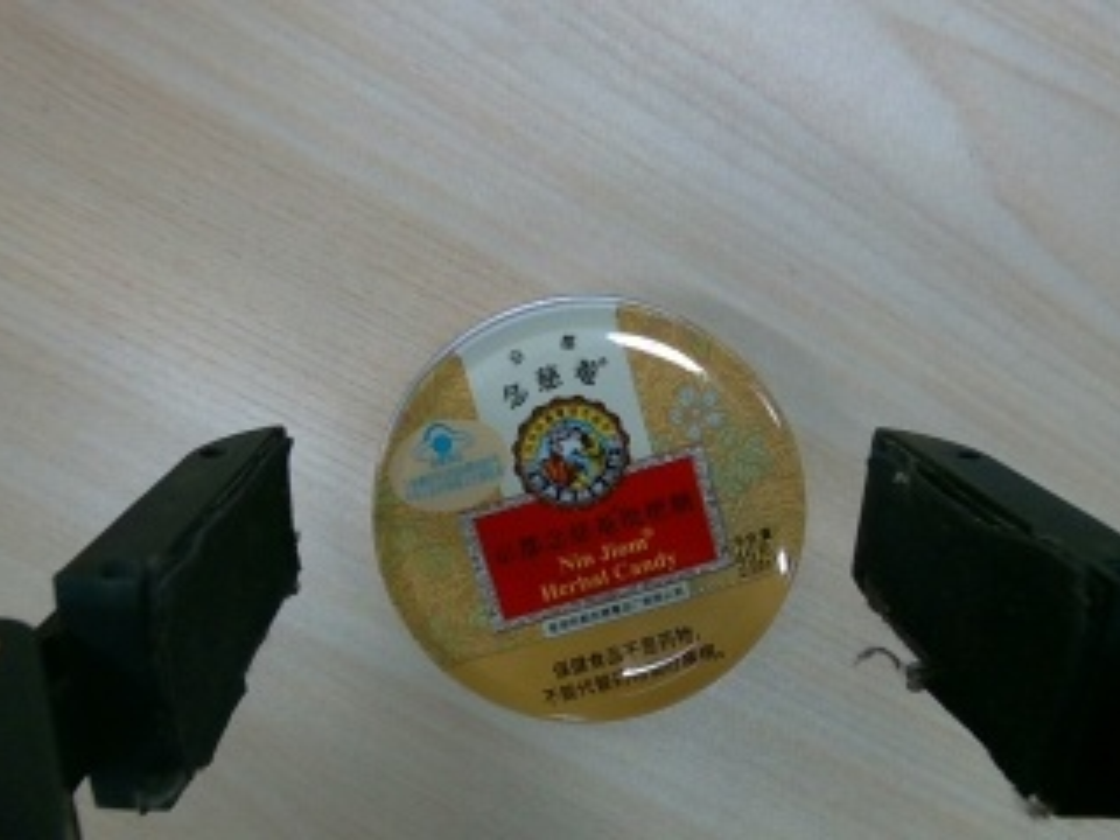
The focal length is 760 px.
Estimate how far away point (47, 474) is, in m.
0.143
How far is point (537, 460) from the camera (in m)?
0.119
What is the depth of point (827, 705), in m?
0.152
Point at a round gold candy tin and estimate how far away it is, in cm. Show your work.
Pixel: (593, 498)
Edges: (376, 509), (803, 509)
Apparent size = 803 - 376 = 427 px
Actual size: about 6.8 cm
Distance from the camera = focal length * actual size / apparent size = 760 * 6.8 / 427 = 12.1 cm
